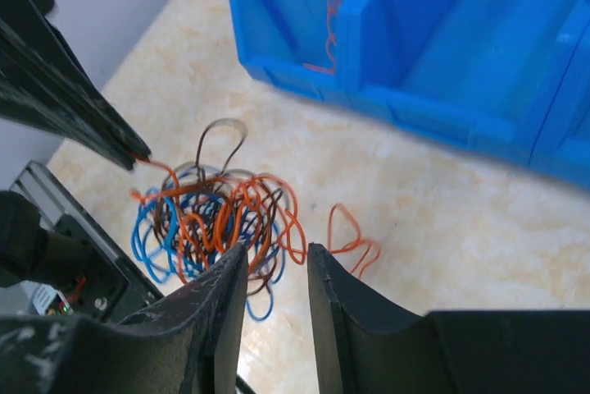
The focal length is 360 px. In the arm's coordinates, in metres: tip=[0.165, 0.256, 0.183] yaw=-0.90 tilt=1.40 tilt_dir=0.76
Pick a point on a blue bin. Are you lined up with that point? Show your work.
Blue bin: pixel (585, 144)
Going straight down, the gripper lands at: (373, 318)
Offset right in the picture ≈ 0.155 m
Offset up in the picture ≈ 0.079 m
Picture right, in the arm's axes = (cos(yaw), sin(yaw)) = (cos(-0.90), sin(-0.90)) = (0.622, -0.783)
Picture up, in the arm's axes = (-sin(yaw), cos(yaw)) = (0.783, 0.622)
Move = offset right · picture right + offset up · picture up = 0.155 · (0.622, -0.783) + 0.079 · (0.783, 0.622) = (0.158, -0.072) m
Target = tip + move = (0.165, 0.256) + (0.158, -0.072) = (0.323, 0.184) m
Length of the move = √(0.158² + (-0.072)²) = 0.174 m
Lined up (within 0.02 m)? 0.174 ≥ 0.02, so no
